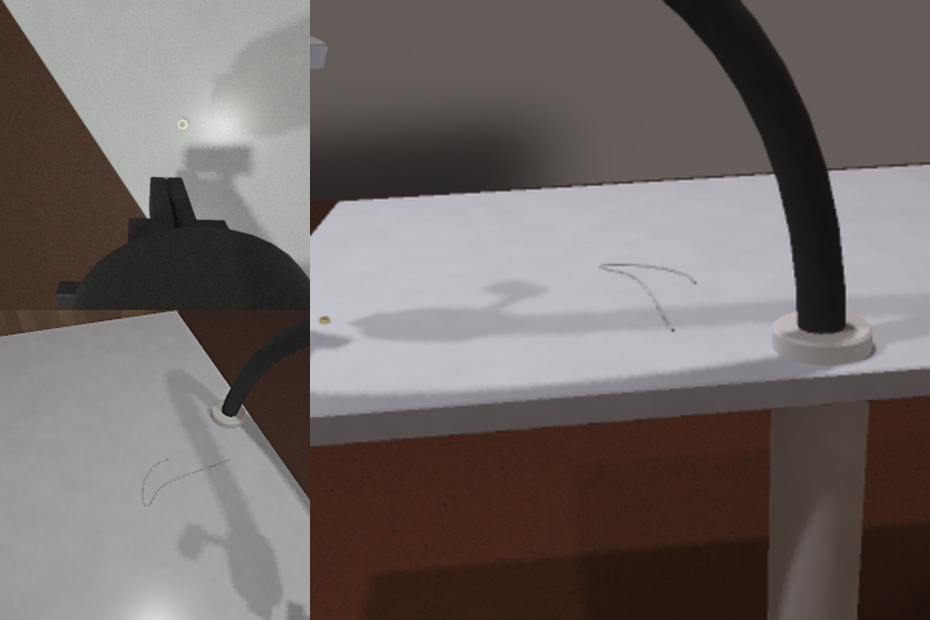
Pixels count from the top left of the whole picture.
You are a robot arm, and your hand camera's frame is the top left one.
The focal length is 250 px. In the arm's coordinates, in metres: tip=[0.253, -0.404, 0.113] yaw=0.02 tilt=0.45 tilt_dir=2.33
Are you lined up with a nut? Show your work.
Nut: at (182, 121)
Where the gripper would land: (187, 170)
Error right in the picture: about -0.006 m
Error up in the picture: about 0.051 m
Picture right, in the arm's axes = (cos(yaw), sin(yaw)) = (cos(0.02), sin(0.02)) = (1.000, 0.020)
Picture up, in the arm's axes = (-sin(yaw), cos(yaw)) = (-0.020, 1.000)
Move = error right * picture right + error up * picture up = -0.006 * (1.000, 0.020) + 0.051 * (-0.020, 1.000) = (-0.007, 0.051) m
Target = tip + move = (0.253, -0.404) + (-0.007, 0.051) = (0.246, -0.353) m
Length of the move = sqrt((-0.007)^2 + 0.051^2) = 0.051 m
Lined up (within 0.02 m)? 0.051 >= 0.02, so no
